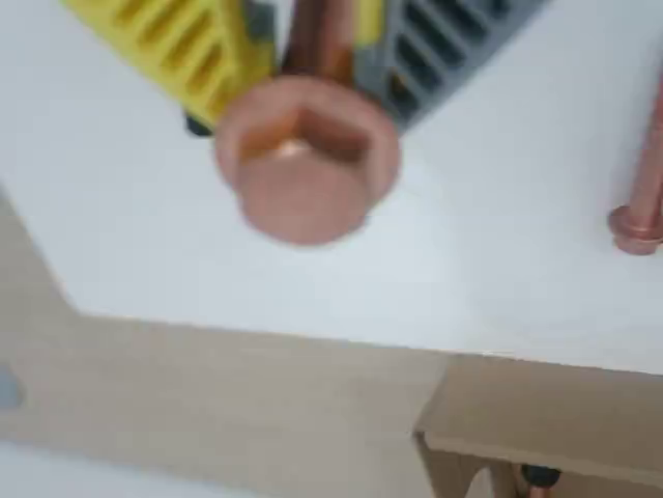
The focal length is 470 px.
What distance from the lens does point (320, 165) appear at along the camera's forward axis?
8.6cm

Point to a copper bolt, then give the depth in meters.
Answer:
(308, 159), 0.086 meters

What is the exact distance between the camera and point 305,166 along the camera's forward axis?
87mm
